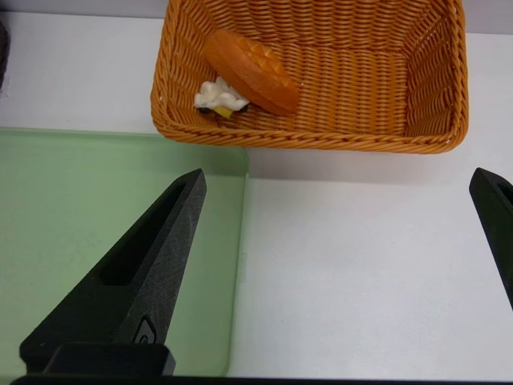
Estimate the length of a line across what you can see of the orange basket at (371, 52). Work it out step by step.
Actual size ≈ 29.7 cm
Edges: (154, 76), (466, 76)
Size in pixels = 466 − 154 = 312 px
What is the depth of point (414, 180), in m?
0.40
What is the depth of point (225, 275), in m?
0.37
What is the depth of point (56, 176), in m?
0.39
